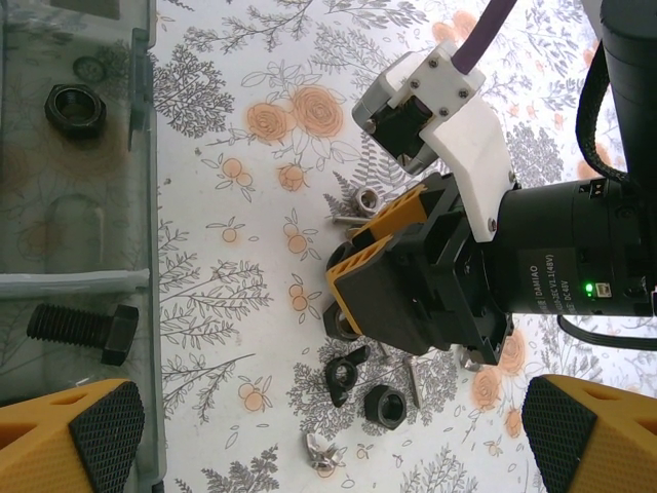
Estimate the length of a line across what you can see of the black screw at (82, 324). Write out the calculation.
Real size ≈ 4.1 cm
Edges: (34, 310), (132, 339)
Apparent size = √((132 - 34)² + (339 - 310)²) = 102 px
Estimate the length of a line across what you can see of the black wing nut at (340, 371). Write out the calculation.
Real size ≈ 2.2 cm
Edges: (326, 364), (357, 379)
Apparent size = √((357 - 326)² + (379 - 364)²) = 34 px
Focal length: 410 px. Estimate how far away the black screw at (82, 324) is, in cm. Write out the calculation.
Depth = focal length · real size / apparent size = 410 · 4.1 / 102 = 16.5 cm
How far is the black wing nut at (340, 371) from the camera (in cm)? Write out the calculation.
Depth = focal length · real size / apparent size = 410 · 2.2 / 34 = 26.5 cm
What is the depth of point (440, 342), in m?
0.196
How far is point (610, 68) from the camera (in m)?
0.106
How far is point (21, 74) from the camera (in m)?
0.202
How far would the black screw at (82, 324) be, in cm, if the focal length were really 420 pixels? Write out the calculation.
Depth = focal length · real size / apparent size = 420 · 4.1 / 102 = 16.9 cm
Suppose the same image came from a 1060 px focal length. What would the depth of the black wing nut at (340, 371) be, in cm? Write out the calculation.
Depth = focal length · real size / apparent size = 1060 · 2.2 / 34 = 68.6 cm
